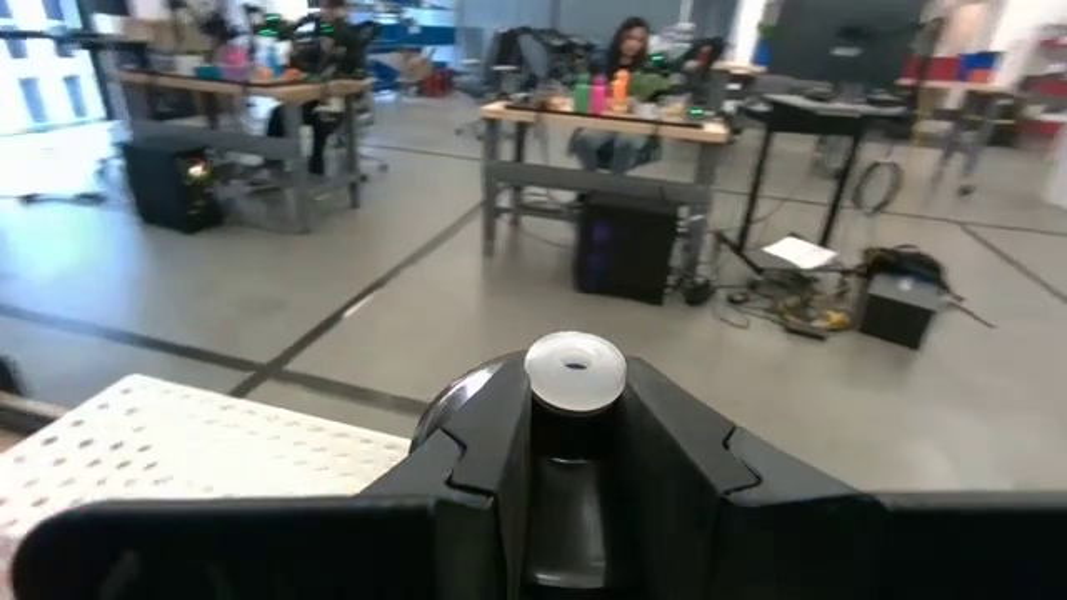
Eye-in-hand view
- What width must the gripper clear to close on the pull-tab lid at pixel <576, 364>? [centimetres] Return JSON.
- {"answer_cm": 1.8}
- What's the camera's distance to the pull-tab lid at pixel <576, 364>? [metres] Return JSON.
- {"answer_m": 0.099}
